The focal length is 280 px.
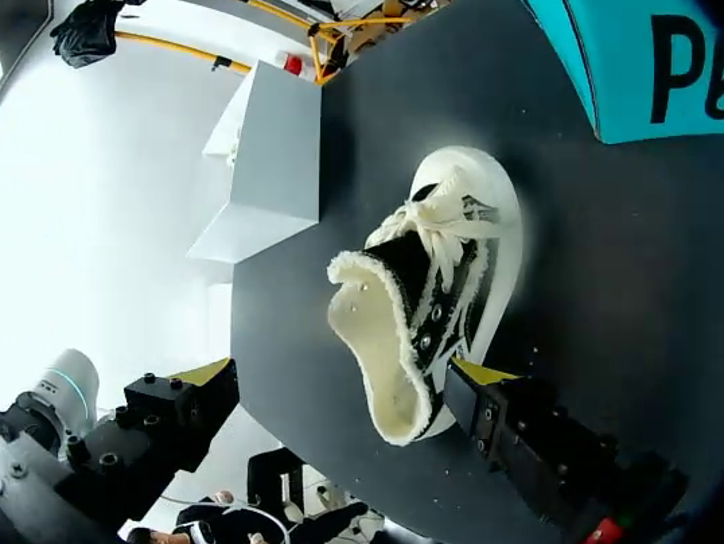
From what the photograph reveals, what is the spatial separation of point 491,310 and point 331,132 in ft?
1.209

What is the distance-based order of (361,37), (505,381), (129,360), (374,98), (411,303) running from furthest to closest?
(361,37)
(129,360)
(374,98)
(411,303)
(505,381)

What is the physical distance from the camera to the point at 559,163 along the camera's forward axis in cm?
17.7

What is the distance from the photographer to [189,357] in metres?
1.307

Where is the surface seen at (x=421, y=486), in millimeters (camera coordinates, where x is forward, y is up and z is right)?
(234, -228, 68)

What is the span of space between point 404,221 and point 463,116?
15.6cm

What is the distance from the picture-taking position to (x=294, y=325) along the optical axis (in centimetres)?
44.4

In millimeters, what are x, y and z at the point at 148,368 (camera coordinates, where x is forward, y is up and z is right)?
(1142, -528, -1128)

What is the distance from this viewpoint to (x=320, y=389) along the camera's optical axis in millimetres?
376

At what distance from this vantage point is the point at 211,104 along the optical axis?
1.288 m

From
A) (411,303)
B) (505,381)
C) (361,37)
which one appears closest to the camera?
(505,381)

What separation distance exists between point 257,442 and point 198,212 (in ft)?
5.080

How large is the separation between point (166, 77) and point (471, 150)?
1.810 m

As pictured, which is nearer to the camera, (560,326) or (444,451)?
(560,326)

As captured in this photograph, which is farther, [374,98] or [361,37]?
[361,37]

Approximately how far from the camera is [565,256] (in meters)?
0.174

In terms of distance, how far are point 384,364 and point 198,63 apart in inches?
75.66

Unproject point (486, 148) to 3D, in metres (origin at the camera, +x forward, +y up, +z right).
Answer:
(0.228, 0.113, 0.117)

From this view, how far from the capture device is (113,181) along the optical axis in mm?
992

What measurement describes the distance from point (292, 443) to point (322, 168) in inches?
18.43

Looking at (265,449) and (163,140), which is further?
(265,449)

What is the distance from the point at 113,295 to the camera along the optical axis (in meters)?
1.034

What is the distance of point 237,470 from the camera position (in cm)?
136.7
